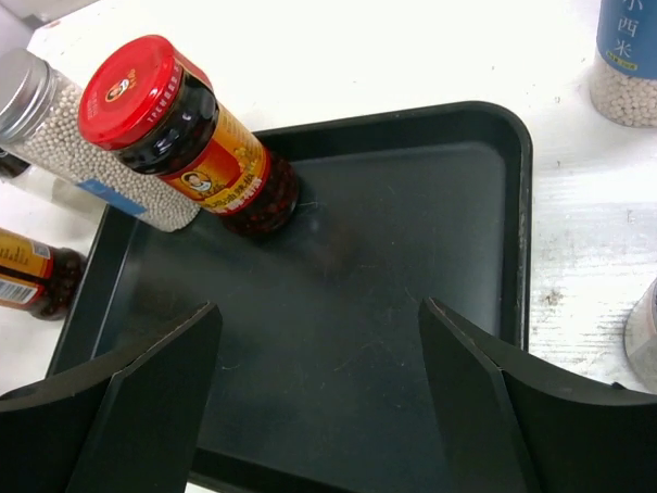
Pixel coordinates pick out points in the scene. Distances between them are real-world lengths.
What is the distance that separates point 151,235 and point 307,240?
160 millimetres

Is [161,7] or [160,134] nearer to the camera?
[160,134]

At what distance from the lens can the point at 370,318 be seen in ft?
0.85

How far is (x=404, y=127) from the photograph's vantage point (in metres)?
0.28

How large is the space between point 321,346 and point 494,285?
0.357ft

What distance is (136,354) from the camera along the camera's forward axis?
0.314ft

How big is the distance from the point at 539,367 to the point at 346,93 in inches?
11.39

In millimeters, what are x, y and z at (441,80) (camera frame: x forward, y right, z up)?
(299, 79, 116)

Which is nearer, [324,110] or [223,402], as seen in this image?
[223,402]

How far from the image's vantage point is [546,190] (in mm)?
240

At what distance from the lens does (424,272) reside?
10.00 inches

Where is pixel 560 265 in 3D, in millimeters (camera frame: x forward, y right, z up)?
(223, 123, -10)

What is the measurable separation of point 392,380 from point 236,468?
0.11 meters

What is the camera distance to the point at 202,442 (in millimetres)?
278

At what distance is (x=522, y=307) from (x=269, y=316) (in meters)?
0.16

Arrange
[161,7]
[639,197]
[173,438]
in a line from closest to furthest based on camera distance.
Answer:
[173,438] < [639,197] < [161,7]

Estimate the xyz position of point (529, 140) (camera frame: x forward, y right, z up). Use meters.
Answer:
(0.230, 0.109, 0.057)

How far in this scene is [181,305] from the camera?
0.33 metres

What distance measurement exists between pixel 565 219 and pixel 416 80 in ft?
0.48

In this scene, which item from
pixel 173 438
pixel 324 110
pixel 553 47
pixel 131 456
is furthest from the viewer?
pixel 324 110

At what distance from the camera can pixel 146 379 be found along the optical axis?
0.297 feet

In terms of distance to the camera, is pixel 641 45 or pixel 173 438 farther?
pixel 641 45

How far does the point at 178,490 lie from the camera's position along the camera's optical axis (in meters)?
0.11
